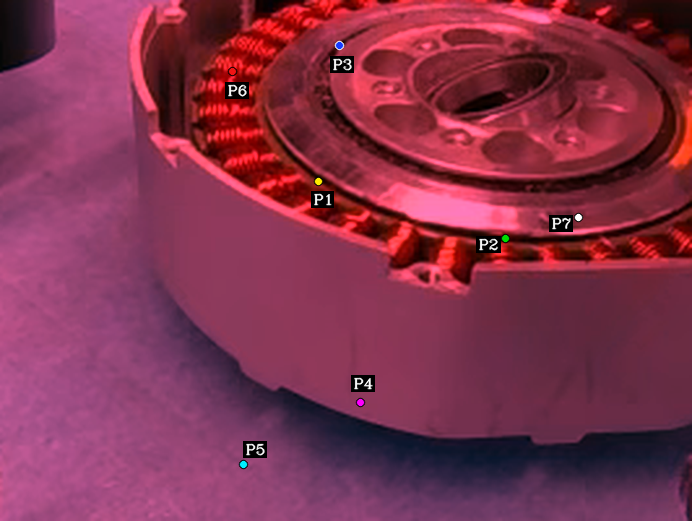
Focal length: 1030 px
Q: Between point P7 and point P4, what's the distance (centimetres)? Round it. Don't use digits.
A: Three centimetres
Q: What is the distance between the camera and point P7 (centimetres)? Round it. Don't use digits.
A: Twelve centimetres
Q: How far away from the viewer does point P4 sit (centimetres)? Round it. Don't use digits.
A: Eleven centimetres
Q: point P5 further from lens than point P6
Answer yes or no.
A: No
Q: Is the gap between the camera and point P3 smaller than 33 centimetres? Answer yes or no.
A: Yes
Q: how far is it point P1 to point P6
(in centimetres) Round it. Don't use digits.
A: Three centimetres
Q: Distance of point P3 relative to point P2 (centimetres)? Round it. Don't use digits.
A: Four centimetres
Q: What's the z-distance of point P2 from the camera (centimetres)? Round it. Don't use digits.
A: Twelve centimetres
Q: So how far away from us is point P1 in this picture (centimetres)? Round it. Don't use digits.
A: Twelve centimetres
